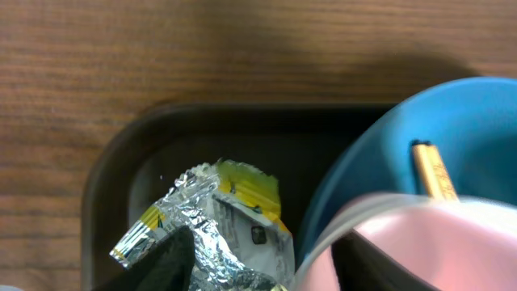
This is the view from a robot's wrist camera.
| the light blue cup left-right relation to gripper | right |
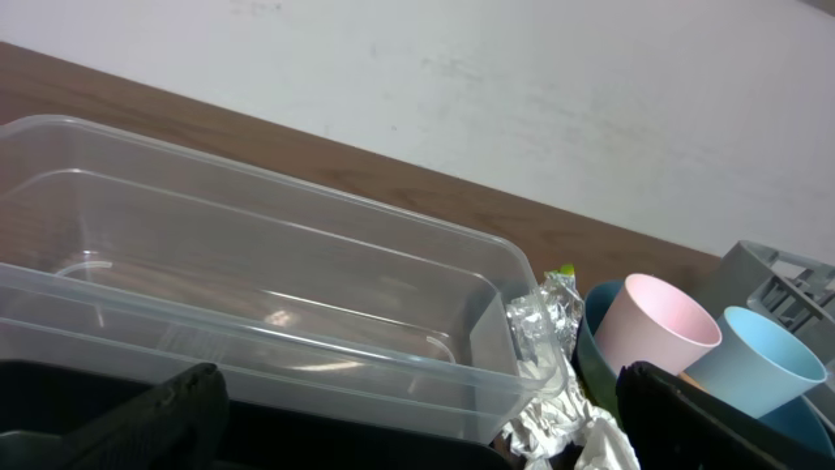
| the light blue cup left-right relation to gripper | right |
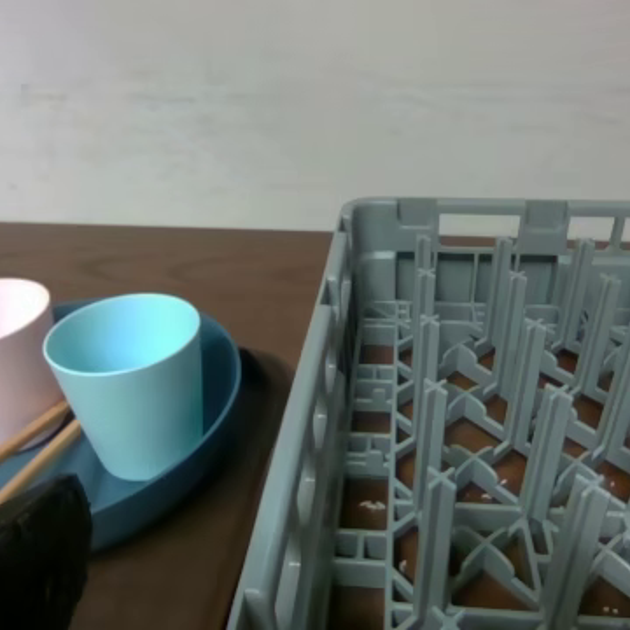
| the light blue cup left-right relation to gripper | left |
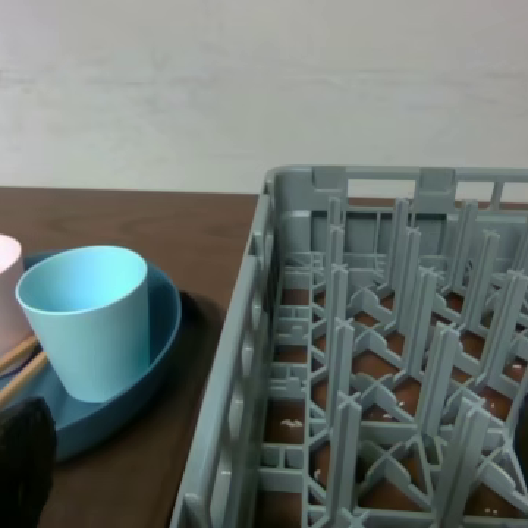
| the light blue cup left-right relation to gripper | left |
